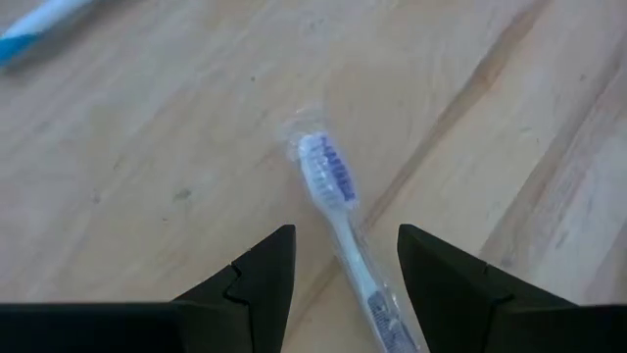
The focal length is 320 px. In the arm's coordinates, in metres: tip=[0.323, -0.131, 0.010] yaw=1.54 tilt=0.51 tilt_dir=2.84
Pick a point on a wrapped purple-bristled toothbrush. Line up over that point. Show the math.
Wrapped purple-bristled toothbrush: at (337, 212)
Spot straight below the gripper: (335, 233)
Offset right in the image ~ 0.001 m
Offset up in the image ~ 0.008 m
Image right, in the arm's axes = (cos(yaw), sin(yaw)) = (cos(1.54), sin(1.54)) = (0.031, 1.000)
Image up, in the arm's axes = (-sin(yaw), cos(yaw)) = (-1.000, 0.031)
Move = offset right * image right + offset up * image up = 0.001 * (0.031, 1.000) + 0.008 * (-1.000, 0.031) = (-0.008, 0.001) m
New position = tip + move = (0.323, -0.131) + (-0.008, 0.001) = (0.315, -0.130) m
Length of the move = sqrt((-0.008)**2 + 0.001**2) = 0.008 m
Lined up before moving (within 0.02 m)? 0.008 < 0.02, so yes
